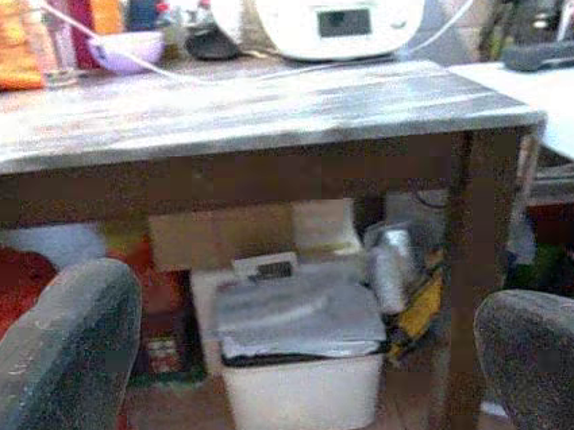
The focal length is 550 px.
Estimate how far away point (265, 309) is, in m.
1.08
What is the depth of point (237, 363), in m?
1.01
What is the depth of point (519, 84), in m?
0.74
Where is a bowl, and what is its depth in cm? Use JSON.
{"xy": [145, 45], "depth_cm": 98.8}
